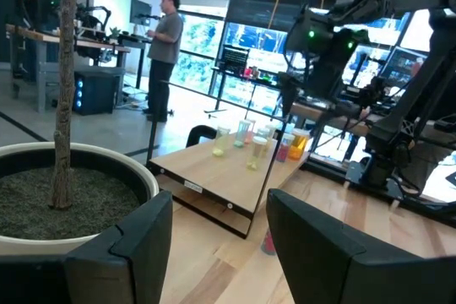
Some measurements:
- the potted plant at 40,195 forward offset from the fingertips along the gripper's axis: 7 cm
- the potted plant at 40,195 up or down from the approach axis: down
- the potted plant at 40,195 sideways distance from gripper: 12 cm to the left
